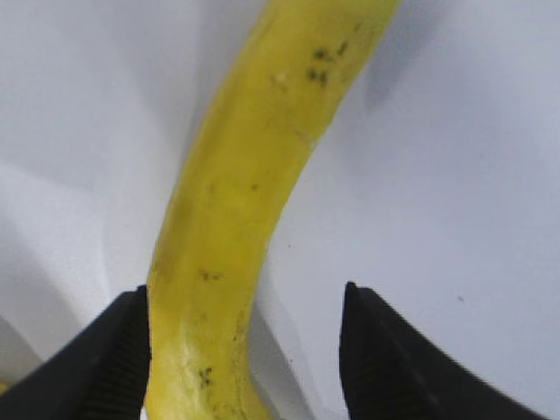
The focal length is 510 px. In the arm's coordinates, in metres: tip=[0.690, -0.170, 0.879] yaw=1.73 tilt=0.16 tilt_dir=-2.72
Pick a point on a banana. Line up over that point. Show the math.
Banana: pixel (316, 31)
Spot straight below the gripper: (244, 291)
Gap right in the image ≈ 0.017 m
Gap up in the image ≈ 0.066 m
Image right, in the arm's axes = (cos(yaw), sin(yaw)) = (cos(1.73), sin(1.73)) = (-0.159, 0.987)
Image up, in the arm's axes = (-sin(yaw), cos(yaw)) = (-0.987, -0.159)
Move = gap right * image right + gap up * image up = 0.017 * (-0.159, 0.987) + 0.066 * (-0.987, -0.159) = (-0.068, 0.006) m
Target = tip + move = (0.690, -0.170) + (-0.068, 0.006) = (0.622, -0.164) m
Length of the move = sqrt((-0.068)^2 + 0.006^2) = 0.068 m
Lined up before the move (within 0.02 m)? 0.068 >= 0.02, so no
